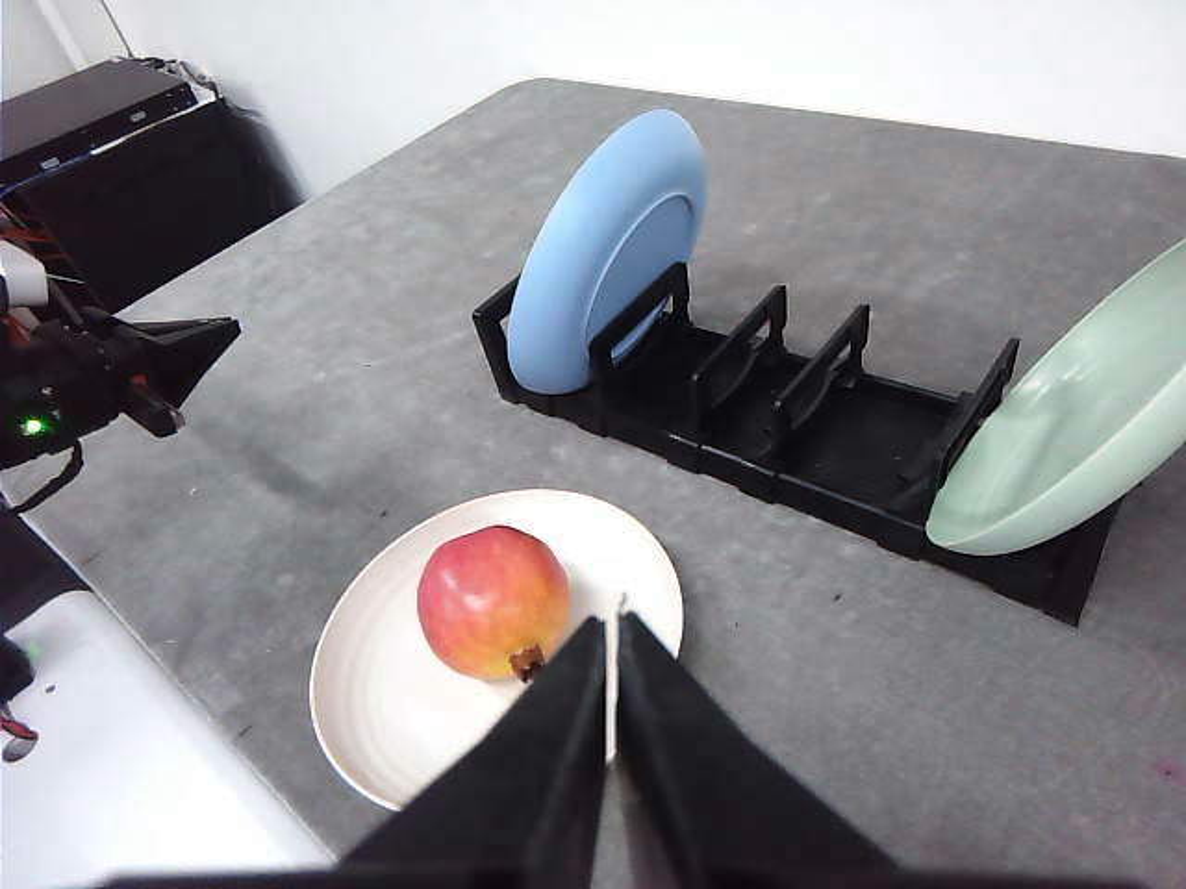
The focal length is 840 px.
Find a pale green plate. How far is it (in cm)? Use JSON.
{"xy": [1094, 417], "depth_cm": 42.9}
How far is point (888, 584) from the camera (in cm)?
45.1
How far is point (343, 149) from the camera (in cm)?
149.7
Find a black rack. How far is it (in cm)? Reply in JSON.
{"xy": [829, 439], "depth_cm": 52.7}
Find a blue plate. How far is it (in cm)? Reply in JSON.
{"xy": [623, 221], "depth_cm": 47.9}
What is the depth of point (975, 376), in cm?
55.3
